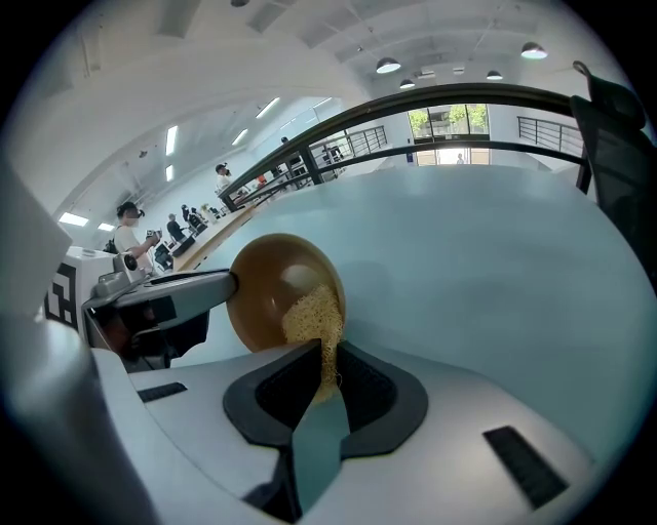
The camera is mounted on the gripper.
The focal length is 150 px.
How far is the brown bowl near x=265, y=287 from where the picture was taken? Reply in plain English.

0.140 m from the camera.

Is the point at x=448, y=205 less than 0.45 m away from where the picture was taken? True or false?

True

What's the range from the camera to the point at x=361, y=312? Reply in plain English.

Around 0.156 m.

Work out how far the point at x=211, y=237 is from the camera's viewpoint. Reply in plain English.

Roughly 0.965 m.

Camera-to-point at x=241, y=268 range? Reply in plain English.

0.130 m from the camera.

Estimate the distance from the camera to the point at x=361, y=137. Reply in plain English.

Depth: 4.020 m.

